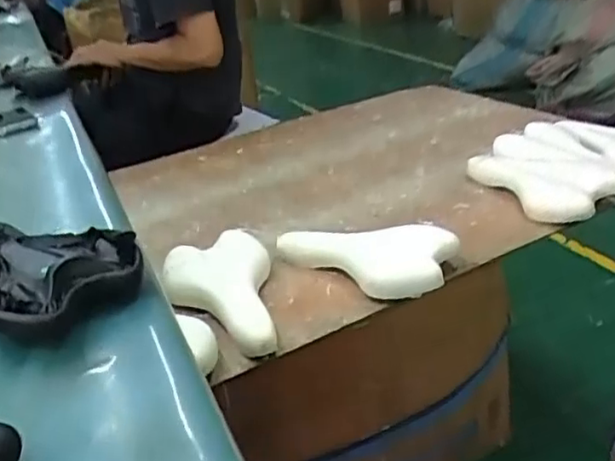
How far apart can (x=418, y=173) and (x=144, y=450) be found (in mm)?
872

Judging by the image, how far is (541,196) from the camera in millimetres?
1027

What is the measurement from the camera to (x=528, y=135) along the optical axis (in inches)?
47.59

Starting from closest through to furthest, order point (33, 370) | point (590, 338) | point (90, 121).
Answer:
point (33, 370) < point (590, 338) < point (90, 121)

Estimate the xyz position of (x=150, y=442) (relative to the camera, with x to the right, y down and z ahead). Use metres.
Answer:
(-0.119, 0.161, 0.477)

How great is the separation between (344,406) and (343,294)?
18.3cm

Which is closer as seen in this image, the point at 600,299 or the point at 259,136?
the point at 259,136

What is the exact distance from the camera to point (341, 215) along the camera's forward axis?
1.13 m

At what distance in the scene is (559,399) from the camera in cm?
167.8

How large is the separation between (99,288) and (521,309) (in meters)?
1.35

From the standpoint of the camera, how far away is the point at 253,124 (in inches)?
78.94

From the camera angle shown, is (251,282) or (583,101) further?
(583,101)

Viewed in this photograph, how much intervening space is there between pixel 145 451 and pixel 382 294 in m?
0.44

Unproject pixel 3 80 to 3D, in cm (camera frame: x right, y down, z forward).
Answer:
(-76.5, -37.9, 158.2)

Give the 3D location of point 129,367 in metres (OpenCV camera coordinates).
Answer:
(-0.157, 0.121, 0.555)

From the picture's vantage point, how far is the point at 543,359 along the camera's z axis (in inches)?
67.25

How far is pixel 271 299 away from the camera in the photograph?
901 mm

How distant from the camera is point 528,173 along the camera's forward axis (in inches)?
42.79

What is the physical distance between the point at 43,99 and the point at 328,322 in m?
1.09

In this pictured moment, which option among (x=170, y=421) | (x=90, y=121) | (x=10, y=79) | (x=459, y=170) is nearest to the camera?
(x=170, y=421)

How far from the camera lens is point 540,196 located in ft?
3.36

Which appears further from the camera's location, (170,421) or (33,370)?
(33,370)

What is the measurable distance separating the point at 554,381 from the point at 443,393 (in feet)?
2.52
